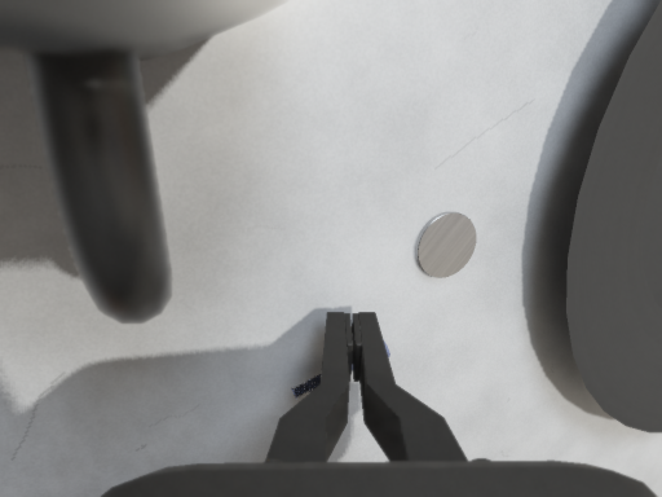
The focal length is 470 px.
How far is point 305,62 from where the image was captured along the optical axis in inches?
4.63

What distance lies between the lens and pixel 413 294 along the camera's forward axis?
0.509ft

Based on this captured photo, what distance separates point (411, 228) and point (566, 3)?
0.265 feet

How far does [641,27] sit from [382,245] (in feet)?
0.367

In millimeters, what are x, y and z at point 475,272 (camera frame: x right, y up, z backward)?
(50, -8, -162)

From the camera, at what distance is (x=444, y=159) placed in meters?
0.142

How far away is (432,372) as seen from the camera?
0.171 metres

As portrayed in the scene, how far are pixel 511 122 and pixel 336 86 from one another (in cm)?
6.0

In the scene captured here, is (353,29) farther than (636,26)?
No

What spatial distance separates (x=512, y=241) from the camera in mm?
164

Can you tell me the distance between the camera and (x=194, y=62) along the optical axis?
0.355ft

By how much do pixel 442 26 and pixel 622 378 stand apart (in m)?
0.159

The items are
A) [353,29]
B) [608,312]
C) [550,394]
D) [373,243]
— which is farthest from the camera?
[550,394]

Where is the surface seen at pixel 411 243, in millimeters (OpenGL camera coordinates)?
(26, 1, -148)

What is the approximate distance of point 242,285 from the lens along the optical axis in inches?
5.18

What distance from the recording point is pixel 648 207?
7.00 inches
